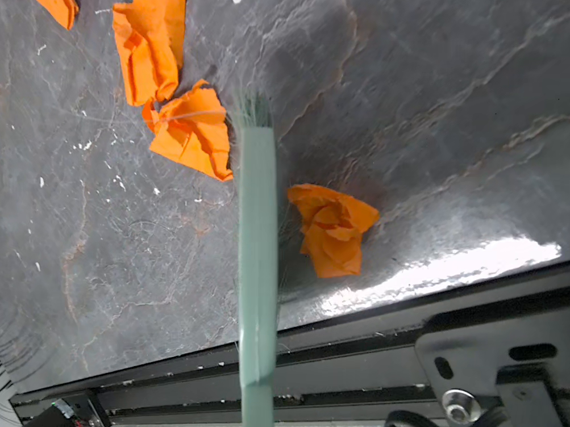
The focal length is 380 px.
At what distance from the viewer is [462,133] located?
155 mm

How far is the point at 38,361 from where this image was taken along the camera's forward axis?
20.14 inches

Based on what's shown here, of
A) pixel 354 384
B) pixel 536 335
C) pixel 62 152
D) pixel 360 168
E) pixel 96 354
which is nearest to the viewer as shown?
pixel 536 335

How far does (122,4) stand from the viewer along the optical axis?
0.225 m

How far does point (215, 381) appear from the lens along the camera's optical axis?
0.286 m

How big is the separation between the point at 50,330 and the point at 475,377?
1.573 feet

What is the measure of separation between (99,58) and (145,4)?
0.202ft

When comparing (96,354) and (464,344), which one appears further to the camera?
(96,354)

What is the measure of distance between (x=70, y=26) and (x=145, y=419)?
0.338 metres

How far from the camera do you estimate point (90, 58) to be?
26.1 cm

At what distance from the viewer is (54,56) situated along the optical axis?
0.929ft

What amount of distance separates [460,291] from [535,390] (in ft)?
0.151

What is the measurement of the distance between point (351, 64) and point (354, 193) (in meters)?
0.053

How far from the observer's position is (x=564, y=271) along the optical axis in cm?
13.8

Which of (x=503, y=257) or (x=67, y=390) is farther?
(x=67, y=390)

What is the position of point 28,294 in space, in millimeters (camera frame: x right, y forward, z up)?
(-330, 457, -98)

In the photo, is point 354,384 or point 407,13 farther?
point 354,384

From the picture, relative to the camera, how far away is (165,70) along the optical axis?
0.222 metres

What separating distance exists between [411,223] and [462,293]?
35 mm

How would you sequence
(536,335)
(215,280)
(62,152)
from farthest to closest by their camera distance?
(62,152) > (215,280) > (536,335)

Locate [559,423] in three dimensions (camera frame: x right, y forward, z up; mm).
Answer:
(104, 147, -76)

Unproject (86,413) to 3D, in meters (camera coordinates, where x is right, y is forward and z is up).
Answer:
(-0.247, 0.435, -0.233)

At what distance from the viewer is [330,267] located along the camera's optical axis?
6.96 inches
